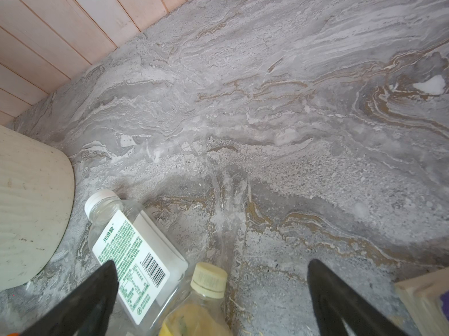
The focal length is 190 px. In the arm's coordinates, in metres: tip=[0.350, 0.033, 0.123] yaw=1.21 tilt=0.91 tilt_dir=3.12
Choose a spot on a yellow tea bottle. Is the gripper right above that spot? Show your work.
Yellow tea bottle: at (197, 318)
Where the gripper would land: (253, 254)
Gap right in the image ≈ -0.039 m
Gap up in the image ≈ -0.040 m
Image right, in the arm's axes = (cos(yaw), sin(yaw)) = (cos(1.21), sin(1.21)) = (0.353, 0.936)
Image up, in the arm's axes = (-sin(yaw), cos(yaw)) = (-0.936, 0.353)
Move = gap right · image right + gap up · image up = -0.039 · (0.353, 0.936) + (-0.040) · (-0.936, 0.353) = (0.024, -0.051) m
Goal = tip + move = (0.350, 0.033) + (0.024, -0.051) = (0.374, -0.018) m
Length of the move = √(0.024² + (-0.051)²) = 0.056 m
Lined up (within 0.02 m)? 0.056 ≥ 0.02, so no
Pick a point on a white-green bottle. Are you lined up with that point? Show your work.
White-green bottle: at (126, 238)
Where the gripper would land: (253, 254)
Gap right in the image ≈ -0.122 m
Gap up in the image ≈ 0.016 m
Image right, in the arm's axes = (cos(yaw), sin(yaw)) = (cos(1.21), sin(1.21)) = (0.353, 0.936)
Image up, in the arm's axes = (-sin(yaw), cos(yaw)) = (-0.936, 0.353)
Move = gap right · image right + gap up · image up = -0.122 · (0.353, 0.936) + 0.016 · (-0.936, 0.353) = (-0.058, -0.109) m
Goal = tip + move = (0.350, 0.033) + (-0.058, -0.109) = (0.292, -0.076) m
Length of the move = √((-0.058)² + (-0.109)²) = 0.123 m
Lined up (within 0.02 m)? 0.123 ≥ 0.02, so no
